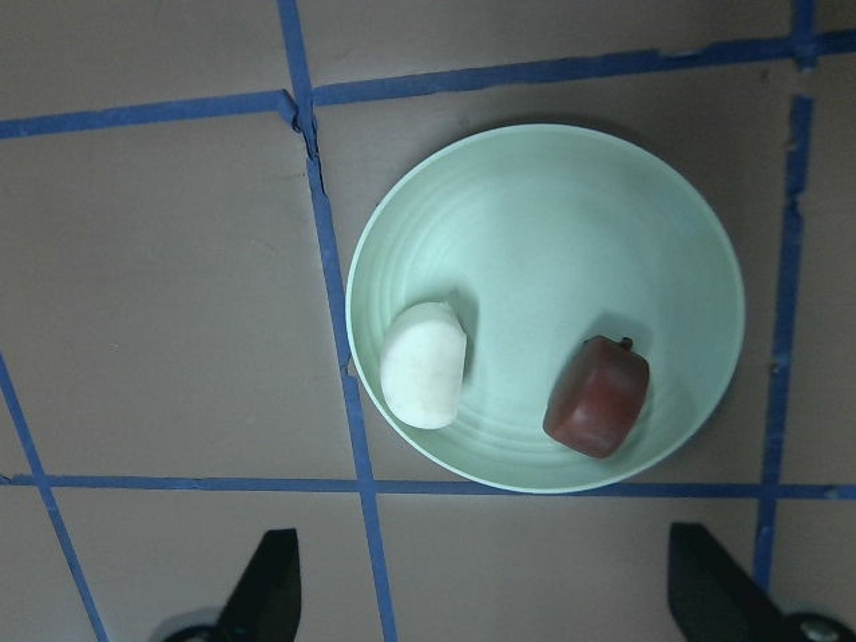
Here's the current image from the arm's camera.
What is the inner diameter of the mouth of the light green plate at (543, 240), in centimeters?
19.1 centimeters
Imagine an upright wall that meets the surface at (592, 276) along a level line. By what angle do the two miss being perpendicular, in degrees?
1 deg
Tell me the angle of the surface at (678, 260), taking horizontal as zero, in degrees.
25 deg
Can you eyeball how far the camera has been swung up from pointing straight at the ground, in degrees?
23 deg
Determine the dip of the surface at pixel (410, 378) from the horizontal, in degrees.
14 deg
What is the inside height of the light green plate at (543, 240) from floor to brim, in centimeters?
2.4 centimeters
